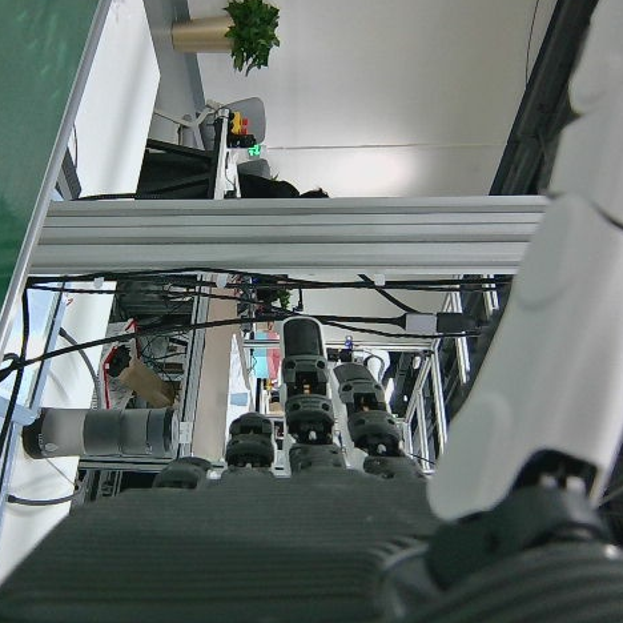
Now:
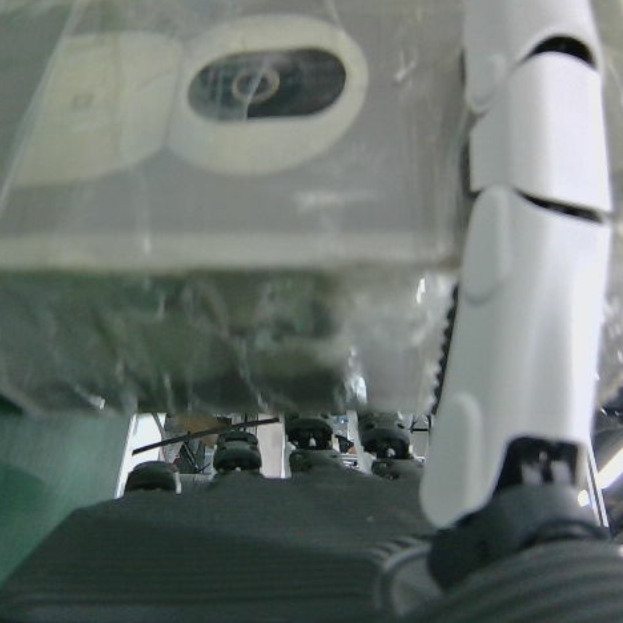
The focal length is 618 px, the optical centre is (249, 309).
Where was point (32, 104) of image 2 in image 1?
out of view
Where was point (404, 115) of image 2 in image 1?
out of view
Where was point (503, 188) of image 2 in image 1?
moved
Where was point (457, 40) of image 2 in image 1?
out of view
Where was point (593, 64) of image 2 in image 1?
out of view
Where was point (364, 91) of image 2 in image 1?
out of view
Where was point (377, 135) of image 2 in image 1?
out of view
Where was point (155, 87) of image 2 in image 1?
out of view
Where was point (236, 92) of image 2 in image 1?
out of view
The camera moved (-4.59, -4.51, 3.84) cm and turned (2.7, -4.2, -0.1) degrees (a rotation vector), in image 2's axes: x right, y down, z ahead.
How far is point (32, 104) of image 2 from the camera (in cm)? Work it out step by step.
In image 1: out of view, so can't triangulate
Depth ≈ 14.1 cm
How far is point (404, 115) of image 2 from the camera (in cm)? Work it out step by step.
In image 1: out of view, so can't triangulate
Depth ≈ 12.5 cm
